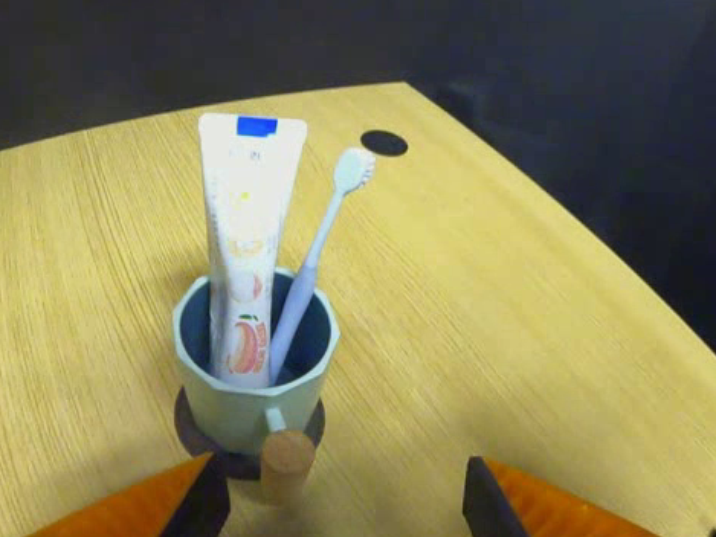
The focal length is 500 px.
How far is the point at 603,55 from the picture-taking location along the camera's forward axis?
19.51 inches

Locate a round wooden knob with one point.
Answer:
(287, 458)

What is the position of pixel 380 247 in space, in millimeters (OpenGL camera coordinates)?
(19, 19, -395)

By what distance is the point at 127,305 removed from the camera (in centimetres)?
31.5

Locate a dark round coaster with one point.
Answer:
(194, 437)

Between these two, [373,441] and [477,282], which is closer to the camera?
[373,441]

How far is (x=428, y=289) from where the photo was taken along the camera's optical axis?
37.7 centimetres

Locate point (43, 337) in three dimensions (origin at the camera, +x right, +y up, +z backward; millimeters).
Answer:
(-215, -54, -281)

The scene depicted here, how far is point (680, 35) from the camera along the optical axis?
43.9 centimetres

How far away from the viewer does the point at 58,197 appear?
0.361m

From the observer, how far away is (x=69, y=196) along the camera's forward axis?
0.363m

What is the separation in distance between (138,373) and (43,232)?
16.4cm

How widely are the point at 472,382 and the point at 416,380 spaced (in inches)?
1.67

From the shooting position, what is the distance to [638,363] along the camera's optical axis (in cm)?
36.9

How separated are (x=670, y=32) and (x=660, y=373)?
17.98 inches

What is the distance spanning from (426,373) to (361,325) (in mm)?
60

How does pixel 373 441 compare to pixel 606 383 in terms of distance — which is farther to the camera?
pixel 606 383

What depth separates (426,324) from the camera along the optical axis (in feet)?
1.162
